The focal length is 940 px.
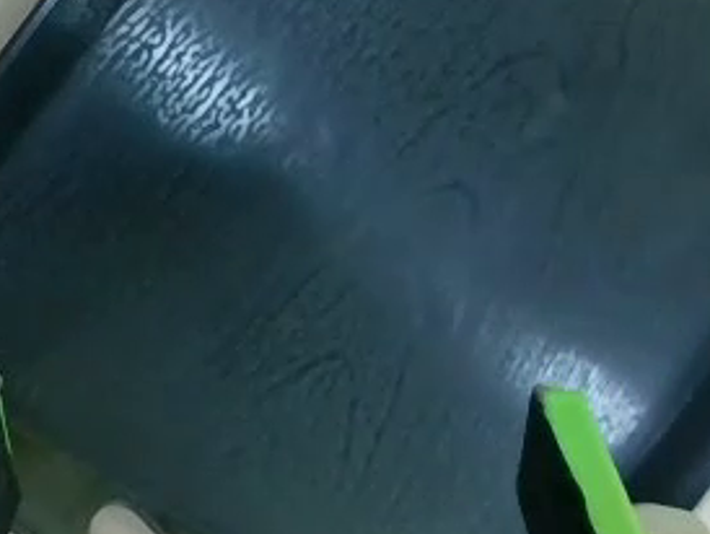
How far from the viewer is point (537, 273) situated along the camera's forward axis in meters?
0.305

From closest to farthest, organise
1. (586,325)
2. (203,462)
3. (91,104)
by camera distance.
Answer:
(91,104) → (203,462) → (586,325)

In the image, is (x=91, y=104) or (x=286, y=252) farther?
(x=286, y=252)

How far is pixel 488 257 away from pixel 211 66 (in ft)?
0.353

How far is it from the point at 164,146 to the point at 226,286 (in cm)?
4.6

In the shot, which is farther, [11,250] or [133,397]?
[133,397]

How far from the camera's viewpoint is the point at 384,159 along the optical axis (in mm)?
275

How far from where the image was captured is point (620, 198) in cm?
30.7

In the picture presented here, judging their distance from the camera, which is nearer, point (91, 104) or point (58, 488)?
point (91, 104)

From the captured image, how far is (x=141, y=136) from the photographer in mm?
249

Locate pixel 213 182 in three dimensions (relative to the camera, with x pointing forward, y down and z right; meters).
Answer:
(0.260, -0.023, -0.039)

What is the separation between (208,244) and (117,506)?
0.292 ft

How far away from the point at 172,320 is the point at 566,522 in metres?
0.173

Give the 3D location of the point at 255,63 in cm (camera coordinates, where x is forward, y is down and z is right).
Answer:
(25.3, -5.6, -2.7)

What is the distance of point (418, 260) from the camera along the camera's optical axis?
11.38 inches

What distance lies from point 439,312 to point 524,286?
0.031 meters

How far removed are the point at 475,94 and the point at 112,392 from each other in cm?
14.0

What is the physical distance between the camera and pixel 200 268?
26.6cm

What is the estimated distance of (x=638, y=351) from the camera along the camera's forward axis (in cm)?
33.1

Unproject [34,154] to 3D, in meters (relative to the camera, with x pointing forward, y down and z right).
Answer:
(0.241, -0.029, -0.086)

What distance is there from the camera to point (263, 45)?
0.252 metres

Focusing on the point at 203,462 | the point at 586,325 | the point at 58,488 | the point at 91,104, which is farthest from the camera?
the point at 586,325

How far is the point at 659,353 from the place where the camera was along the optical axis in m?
0.335
